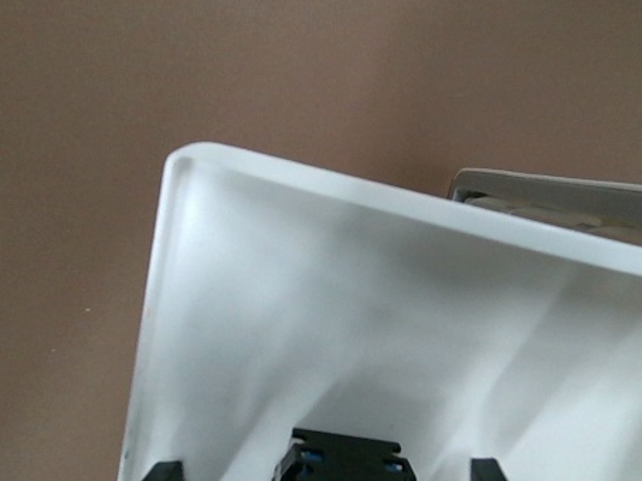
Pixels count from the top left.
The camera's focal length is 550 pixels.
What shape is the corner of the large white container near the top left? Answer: It is a rounded corner.
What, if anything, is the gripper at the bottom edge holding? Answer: Nothing that can be seen
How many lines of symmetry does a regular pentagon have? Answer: Five
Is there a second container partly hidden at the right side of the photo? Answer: Yes, part of a grey one shows behind the white one.
Length of the straight line joining the surface at (584, 292) and the spot at pixel (474, 317)? Measure in cm. Answer: They're about 3.2 centimetres apart.
Of the surface at (584, 292) and the surface at (116, 9), is the latter farther from the camera? Write 1 for yes and 0 for no. Answer: 1
Determine whether the surface at (498, 326) or the surface at (282, 61) is closer to the camera. Answer: The surface at (498, 326) is the nearer one.
